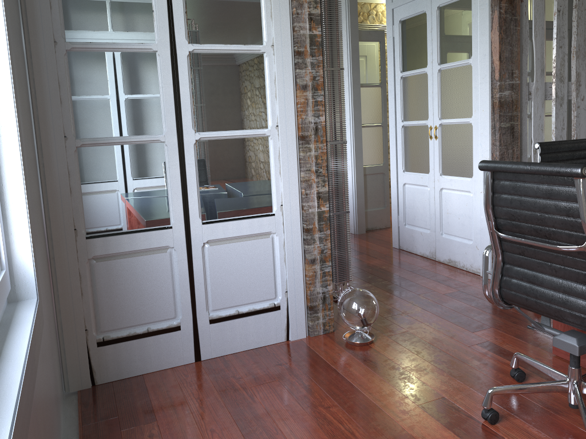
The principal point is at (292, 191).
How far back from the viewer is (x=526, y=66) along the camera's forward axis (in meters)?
3.26

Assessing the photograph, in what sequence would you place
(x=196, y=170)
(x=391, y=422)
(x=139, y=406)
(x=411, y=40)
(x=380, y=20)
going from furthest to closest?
1. (x=380, y=20)
2. (x=411, y=40)
3. (x=196, y=170)
4. (x=139, y=406)
5. (x=391, y=422)

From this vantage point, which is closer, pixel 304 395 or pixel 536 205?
pixel 536 205

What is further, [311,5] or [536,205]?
[311,5]

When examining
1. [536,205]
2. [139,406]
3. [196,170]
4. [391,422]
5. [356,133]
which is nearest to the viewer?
[536,205]

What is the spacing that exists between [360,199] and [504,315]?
8.42 ft

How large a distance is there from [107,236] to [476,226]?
266 cm

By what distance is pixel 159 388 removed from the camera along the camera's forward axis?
2.37m

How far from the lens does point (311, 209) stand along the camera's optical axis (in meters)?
2.79

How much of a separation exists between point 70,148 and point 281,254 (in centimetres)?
119

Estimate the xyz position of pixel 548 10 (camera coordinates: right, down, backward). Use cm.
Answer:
(324, -230, -643)

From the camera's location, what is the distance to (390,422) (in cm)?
201

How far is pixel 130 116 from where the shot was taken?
2404 millimetres

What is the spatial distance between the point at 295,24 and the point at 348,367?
177cm

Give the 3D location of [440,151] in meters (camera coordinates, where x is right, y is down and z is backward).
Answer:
(1.20, -0.32, -4.11)

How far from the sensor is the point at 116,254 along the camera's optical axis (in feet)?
7.98

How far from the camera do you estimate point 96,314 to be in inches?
95.5

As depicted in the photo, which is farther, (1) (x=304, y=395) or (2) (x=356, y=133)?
(2) (x=356, y=133)

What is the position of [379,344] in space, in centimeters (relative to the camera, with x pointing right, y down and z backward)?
(47, 83, -273)

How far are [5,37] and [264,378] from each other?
1.78 m

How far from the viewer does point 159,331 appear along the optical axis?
254cm

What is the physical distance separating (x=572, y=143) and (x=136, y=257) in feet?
8.43

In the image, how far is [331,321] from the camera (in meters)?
2.91
